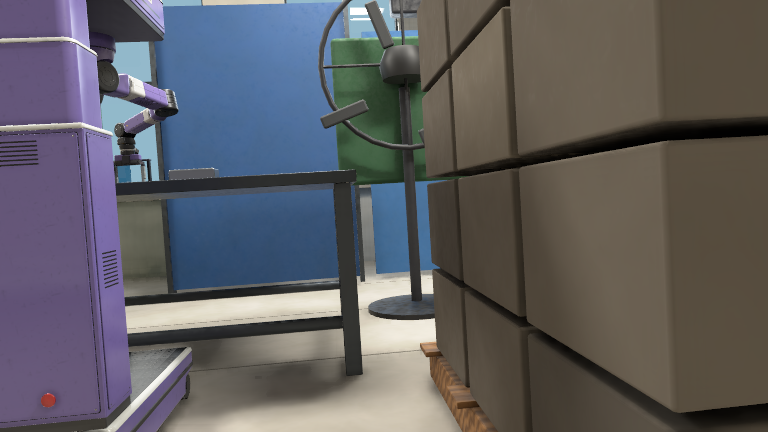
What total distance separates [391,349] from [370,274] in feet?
8.085

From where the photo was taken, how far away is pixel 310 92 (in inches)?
174.30

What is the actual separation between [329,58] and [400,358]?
2.990 m

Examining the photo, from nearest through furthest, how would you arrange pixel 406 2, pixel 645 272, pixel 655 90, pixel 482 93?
pixel 655 90, pixel 645 272, pixel 482 93, pixel 406 2

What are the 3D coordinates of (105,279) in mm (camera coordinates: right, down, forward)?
(-720, 164, 1316)

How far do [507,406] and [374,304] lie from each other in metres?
2.245

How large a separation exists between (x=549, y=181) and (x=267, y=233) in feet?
12.529

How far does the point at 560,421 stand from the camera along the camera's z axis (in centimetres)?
85.4

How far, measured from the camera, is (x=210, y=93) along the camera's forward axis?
4.342 m

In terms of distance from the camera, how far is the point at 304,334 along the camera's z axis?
2819 mm

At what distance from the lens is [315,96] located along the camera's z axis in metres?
4.433

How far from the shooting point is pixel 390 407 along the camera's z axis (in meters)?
1.767

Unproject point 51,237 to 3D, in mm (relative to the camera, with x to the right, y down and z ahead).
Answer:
(-817, 53, 1251)

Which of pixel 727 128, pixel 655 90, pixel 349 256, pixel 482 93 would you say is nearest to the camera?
pixel 655 90

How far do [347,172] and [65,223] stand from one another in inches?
41.33

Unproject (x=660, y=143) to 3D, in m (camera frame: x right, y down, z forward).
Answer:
(0.301, -0.079, 0.554)

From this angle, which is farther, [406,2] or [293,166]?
[406,2]

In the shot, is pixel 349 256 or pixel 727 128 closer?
pixel 727 128

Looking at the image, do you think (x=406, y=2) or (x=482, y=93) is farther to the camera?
(x=406, y=2)

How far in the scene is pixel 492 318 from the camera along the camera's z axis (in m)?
1.195

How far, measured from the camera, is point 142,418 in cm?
147.4

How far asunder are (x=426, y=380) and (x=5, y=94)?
5.350ft

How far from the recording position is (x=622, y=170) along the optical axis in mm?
624
